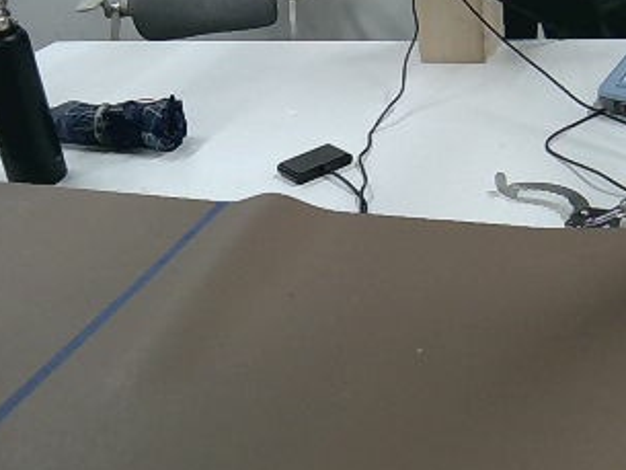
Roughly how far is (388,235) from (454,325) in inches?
5.09

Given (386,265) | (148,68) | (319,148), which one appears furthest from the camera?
(148,68)

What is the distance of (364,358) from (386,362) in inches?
0.59

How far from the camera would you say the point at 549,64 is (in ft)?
4.035

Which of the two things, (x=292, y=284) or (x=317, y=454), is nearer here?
(x=317, y=454)

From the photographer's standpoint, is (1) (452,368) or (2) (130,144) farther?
(2) (130,144)

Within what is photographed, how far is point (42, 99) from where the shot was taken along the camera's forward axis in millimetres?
1107

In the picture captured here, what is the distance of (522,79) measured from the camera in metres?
1.201

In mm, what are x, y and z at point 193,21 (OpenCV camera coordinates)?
(-322, -577, 2558)

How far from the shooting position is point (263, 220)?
747mm

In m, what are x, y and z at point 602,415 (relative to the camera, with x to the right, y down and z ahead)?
(0.152, 0.095, 0.497)

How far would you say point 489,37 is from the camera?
1278mm

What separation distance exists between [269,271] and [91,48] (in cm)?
106.8

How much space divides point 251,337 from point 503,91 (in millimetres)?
678

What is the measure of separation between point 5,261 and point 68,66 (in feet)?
2.827

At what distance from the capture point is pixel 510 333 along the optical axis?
571 millimetres

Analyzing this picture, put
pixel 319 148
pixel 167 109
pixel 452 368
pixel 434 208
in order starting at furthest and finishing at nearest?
1. pixel 167 109
2. pixel 319 148
3. pixel 434 208
4. pixel 452 368

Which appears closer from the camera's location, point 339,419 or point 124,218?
point 339,419

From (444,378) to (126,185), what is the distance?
2.106ft

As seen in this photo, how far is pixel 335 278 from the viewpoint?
0.656 metres

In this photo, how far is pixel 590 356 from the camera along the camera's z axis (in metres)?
0.540

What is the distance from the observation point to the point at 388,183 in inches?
39.43

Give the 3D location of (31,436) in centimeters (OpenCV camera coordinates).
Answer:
(-16.5, 11.8, 55.6)
